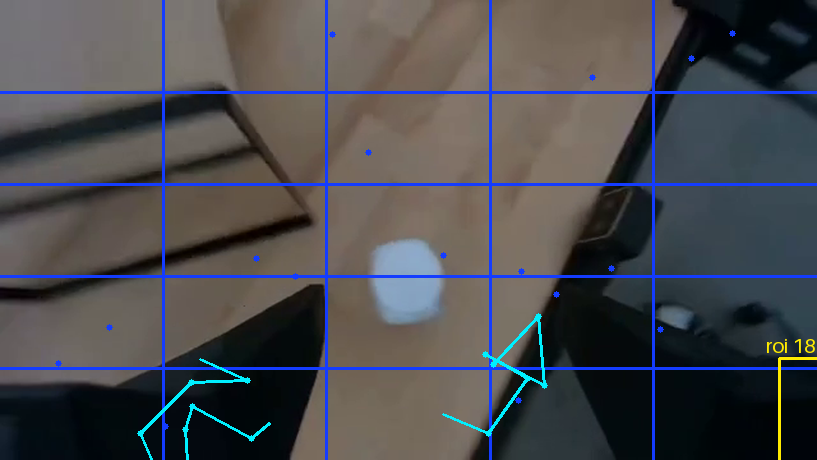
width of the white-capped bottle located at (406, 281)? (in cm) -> about 4.2 centimeters
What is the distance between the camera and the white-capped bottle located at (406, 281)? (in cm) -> about 22.9 centimeters
